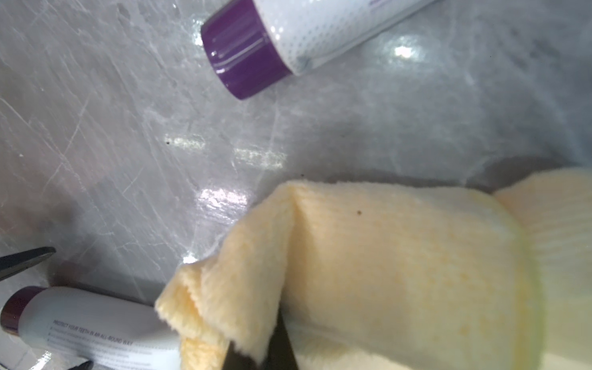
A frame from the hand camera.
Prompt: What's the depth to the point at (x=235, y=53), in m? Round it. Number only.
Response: 0.07

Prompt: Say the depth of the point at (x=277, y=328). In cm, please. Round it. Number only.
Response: 8

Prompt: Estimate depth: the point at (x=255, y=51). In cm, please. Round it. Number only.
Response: 7

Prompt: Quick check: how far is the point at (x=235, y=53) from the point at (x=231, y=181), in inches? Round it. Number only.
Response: 2

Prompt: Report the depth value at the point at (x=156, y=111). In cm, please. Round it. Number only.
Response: 11

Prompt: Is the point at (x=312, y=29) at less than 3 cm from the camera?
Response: no

